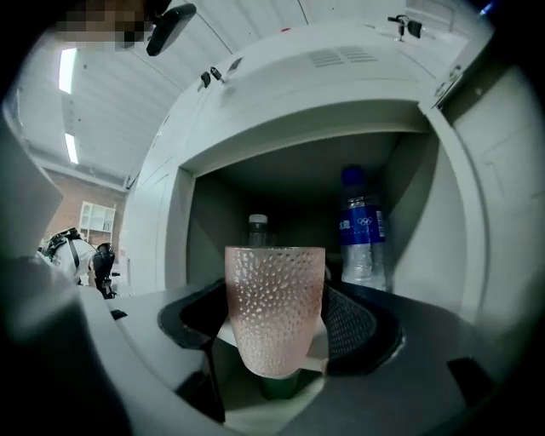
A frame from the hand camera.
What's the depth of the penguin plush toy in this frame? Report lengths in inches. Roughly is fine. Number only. Not in this picture.
Find the pink dimpled cup and give the pixel. 274,307
Point to a blue label. 362,229
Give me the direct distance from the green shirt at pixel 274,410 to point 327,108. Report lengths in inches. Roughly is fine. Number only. Can't see any green shirt.
